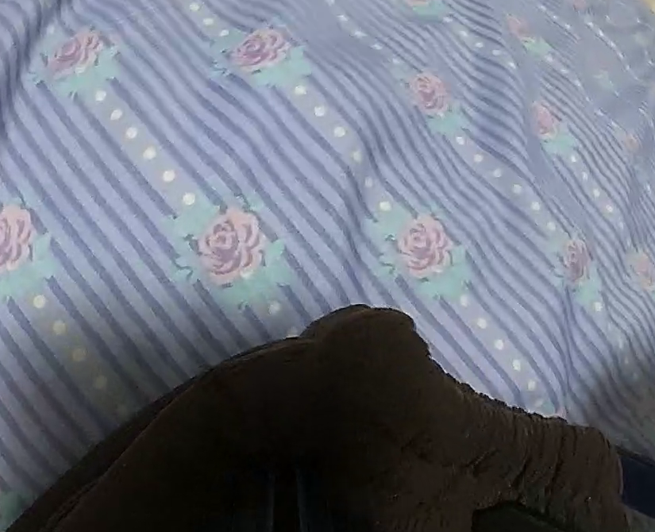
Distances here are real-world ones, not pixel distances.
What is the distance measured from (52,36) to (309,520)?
16.4 cm

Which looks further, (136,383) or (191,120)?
(191,120)

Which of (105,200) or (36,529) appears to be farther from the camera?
(105,200)

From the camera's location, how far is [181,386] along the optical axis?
11.1cm

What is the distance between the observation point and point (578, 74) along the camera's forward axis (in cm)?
22.4

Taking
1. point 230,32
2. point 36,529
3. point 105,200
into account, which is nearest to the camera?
point 36,529

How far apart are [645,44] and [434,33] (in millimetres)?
229

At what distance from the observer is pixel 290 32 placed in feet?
0.539

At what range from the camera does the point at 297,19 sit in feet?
0.552

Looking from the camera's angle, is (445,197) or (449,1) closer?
(445,197)

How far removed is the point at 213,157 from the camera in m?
0.137

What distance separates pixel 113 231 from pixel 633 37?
36.4cm

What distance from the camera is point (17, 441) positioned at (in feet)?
0.309

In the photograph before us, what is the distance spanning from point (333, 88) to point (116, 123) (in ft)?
0.235

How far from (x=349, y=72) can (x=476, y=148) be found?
0.053m

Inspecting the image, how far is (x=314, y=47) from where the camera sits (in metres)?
0.165

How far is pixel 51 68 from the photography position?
0.131 meters

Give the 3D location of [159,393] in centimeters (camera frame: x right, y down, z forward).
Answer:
(-4.0, 3.0, 11.1)

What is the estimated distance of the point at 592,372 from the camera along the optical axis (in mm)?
159

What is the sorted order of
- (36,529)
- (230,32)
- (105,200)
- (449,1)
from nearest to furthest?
(36,529), (105,200), (230,32), (449,1)

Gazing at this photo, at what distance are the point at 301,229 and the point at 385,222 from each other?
0.027m

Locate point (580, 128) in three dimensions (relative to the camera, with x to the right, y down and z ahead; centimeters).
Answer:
(12.0, -6.9, 20.4)

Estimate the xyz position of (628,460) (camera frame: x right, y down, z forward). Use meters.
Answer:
(0.106, 0.061, 0.136)
